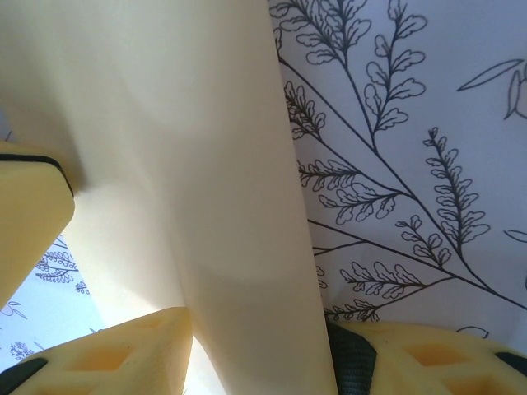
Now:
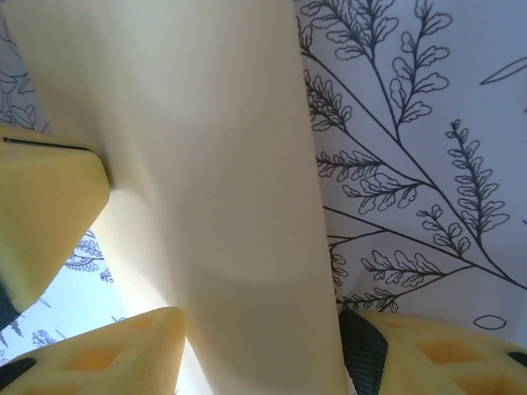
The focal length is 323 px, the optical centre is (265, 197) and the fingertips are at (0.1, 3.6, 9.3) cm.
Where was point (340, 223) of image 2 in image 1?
[317, 234]
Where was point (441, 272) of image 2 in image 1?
[422, 284]
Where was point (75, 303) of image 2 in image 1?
[52, 314]
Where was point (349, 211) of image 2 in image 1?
[326, 221]
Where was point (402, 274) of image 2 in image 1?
[382, 285]
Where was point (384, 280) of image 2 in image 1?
[364, 291]
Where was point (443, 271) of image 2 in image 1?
[424, 282]
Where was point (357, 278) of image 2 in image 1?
[337, 290]
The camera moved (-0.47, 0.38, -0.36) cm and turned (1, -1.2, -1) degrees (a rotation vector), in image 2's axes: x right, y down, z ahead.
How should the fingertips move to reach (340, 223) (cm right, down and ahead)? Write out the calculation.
Same point in image 1: (317, 234)
Lens distortion: small
Without the rotation = (317, 234) rotated by (-1, 1.2, 1) degrees = (323, 241)
Disparity in y = 241 - 223 = 18 px
Pixels from centre = 241 - 197 = 44 px
Depth = (focal length * move down - pixels from centre * move ahead) / disparity = (323 * 0.38 - 44 * (-0.36)) / 18 = (122.74 - (-15.84)) / 18 = 138.58 / 18 = 7.7 cm
Right of the camera = (x - centre x) * depth / focal length = (340 - 265) * 7.7 / 323 = 1.8 cm
Down from the camera = (y - centre y) * depth / focal length = (223 - 197) * 7.7 / 323 = 0.6 cm
Offset = (right, down, depth) - fingertips = (1.8, 0.6, 7.7) - (0.1, 3.6, 9.3) = (1.7, -3.0, -1.6) cm
Between the fingers? no
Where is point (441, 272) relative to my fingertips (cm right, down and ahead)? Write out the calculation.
Same point in image 1: (422, 284)
Lens distortion: small
Without the rotation = (422, 284) rotated by (-1, 1.2, 1) degrees = (430, 294)
Disparity in y = 294 - 272 = 22 px
Pixels from centre = 294 - 197 = 97 px
Depth = (focal length * move down - pixels from centre * move ahead) / disparity = (323 * 0.38 - 97 * (-0.36)) / 22 = (122.74 - (-34.92)) / 22 = 157.66 / 22 = 7.2 cm
Right of the camera = (x - centre x) * depth / focal length = (441 - 265) * 7.2 / 323 = 3.9 cm
Down from the camera = (y - centre y) * depth / focal length = (272 - 197) * 7.2 / 323 = 1.7 cm
Offset = (right, down, depth) - fingertips = (3.9, 1.7, 7.2) - (0.1, 3.6, 9.3) = (3.8, -1.9, -2.1) cm
Between the fingers? no
